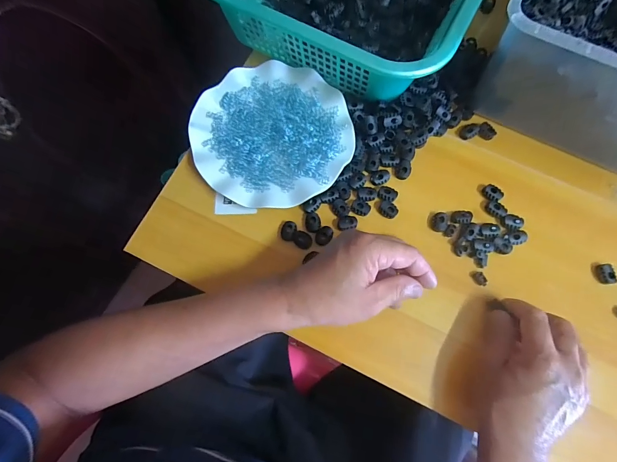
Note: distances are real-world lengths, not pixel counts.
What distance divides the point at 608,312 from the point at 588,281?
3.7 centimetres

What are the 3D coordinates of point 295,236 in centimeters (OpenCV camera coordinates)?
(-1.4, 0.6, 37.0)

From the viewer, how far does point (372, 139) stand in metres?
0.391

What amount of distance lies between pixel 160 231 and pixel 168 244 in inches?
0.73

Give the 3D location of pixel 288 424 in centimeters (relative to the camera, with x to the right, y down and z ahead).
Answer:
(-2.3, 22.8, 38.8)

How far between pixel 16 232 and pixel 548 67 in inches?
32.41

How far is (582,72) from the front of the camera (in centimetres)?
30.7

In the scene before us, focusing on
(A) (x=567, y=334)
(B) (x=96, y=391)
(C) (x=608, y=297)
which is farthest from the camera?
(C) (x=608, y=297)

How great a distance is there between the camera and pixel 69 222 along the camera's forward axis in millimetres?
710

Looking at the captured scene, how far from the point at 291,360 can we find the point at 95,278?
0.584m

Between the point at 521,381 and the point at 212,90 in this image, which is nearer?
the point at 521,381

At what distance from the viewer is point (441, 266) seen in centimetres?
36.9

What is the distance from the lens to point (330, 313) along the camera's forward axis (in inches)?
10.50

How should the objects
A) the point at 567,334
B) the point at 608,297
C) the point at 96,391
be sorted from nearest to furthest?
the point at 96,391 < the point at 567,334 < the point at 608,297

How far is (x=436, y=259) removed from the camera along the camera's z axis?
0.371m

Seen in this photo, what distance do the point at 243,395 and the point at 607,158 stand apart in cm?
50.7

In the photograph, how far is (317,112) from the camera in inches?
15.47

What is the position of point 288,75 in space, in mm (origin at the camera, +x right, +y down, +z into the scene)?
(-25, -191, 406)

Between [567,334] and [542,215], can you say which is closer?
[567,334]

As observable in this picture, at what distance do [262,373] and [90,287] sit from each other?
0.600m

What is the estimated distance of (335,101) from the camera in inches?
15.56

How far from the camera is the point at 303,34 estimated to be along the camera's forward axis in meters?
0.349
